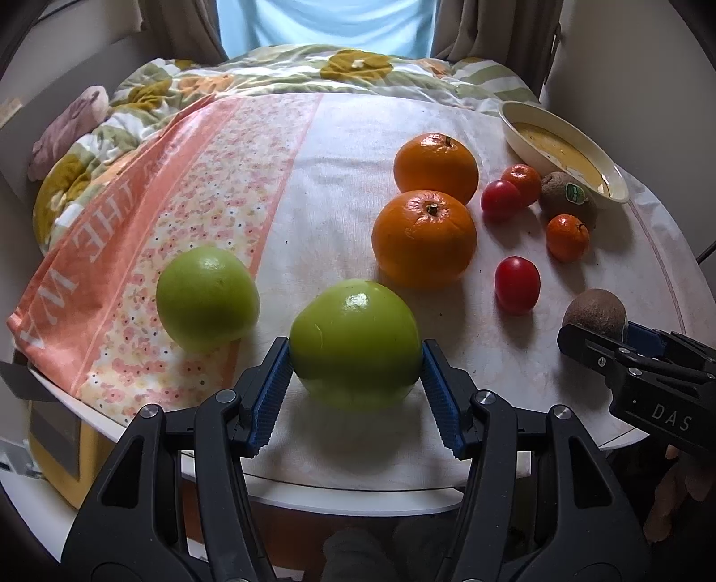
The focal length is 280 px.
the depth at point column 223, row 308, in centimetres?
10.6 centimeters
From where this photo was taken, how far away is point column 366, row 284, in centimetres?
10.7 centimeters
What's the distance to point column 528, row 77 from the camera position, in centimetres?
92.0 centimeters
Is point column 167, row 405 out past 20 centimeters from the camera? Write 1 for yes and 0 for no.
0
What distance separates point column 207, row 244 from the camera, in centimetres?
17.2 centimeters
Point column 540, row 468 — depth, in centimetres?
4.9 centimeters
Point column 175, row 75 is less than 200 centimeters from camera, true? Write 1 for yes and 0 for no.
1
